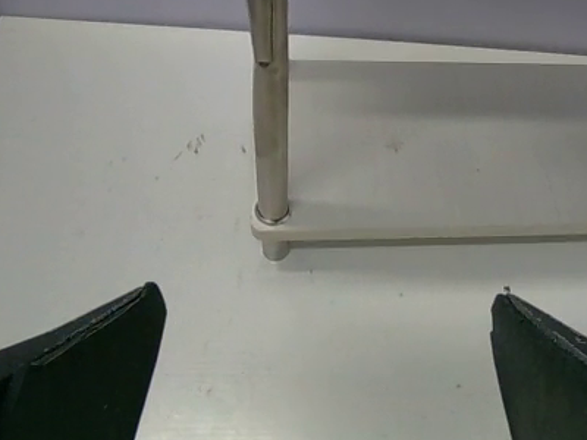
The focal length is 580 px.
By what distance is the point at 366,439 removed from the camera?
0.45 meters

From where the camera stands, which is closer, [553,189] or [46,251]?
[553,189]

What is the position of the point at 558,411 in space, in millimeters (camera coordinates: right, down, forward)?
(47, 34, 98)

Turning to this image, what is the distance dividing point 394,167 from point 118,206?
0.26 metres

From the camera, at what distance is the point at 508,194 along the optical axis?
19.50 inches

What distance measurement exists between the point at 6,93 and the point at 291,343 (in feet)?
1.35

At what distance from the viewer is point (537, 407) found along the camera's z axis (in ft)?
0.35

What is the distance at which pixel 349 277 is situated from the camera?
52.4 centimetres

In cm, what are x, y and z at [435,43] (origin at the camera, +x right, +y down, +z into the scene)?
(17.1, -21.3, 68.4)

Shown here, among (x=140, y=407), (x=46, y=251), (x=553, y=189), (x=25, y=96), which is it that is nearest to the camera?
(x=140, y=407)

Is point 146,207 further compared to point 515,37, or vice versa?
point 515,37

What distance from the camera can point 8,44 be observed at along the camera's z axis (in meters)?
0.68

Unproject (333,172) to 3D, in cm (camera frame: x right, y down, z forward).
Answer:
(3.6, -4.2, 50.5)

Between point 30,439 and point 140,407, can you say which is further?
point 140,407

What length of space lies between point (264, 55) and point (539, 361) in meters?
0.26

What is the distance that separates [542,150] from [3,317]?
501mm

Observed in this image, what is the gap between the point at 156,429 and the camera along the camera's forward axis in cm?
45.5

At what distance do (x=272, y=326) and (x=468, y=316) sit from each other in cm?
17.6

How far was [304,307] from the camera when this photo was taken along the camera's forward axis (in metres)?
0.51

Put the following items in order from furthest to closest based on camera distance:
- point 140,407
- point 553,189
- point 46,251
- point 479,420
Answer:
point 46,251 > point 553,189 > point 479,420 > point 140,407

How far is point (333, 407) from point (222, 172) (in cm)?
25.5

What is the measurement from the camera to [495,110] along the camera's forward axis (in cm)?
54.7

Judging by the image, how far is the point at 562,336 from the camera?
0.344ft
